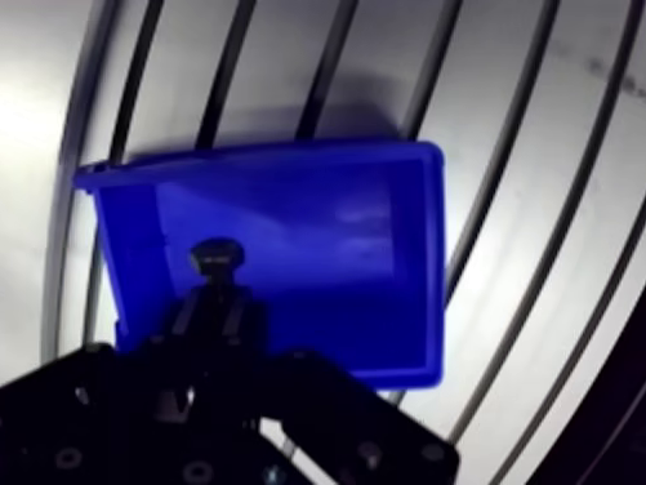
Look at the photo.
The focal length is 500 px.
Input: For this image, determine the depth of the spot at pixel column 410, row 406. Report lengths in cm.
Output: 29.2 cm.
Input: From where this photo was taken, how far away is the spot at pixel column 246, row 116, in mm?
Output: 248 mm.
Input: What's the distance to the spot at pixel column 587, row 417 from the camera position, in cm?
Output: 137.7 cm.
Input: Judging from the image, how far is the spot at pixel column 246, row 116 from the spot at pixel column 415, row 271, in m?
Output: 0.116 m.
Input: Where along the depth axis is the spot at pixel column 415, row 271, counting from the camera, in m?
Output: 0.222 m.
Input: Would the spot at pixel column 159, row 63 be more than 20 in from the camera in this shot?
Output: Nope.
